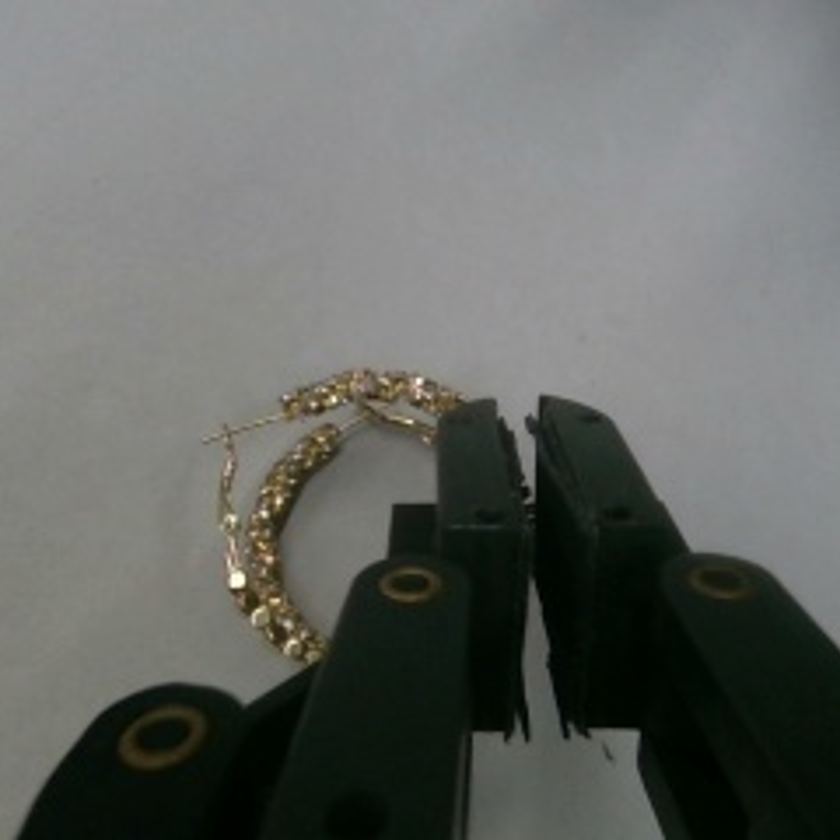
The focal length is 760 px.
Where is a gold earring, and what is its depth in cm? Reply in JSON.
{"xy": [369, 393], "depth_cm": 13.0}
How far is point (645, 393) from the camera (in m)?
0.134
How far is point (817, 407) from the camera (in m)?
0.135
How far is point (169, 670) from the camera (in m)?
0.110
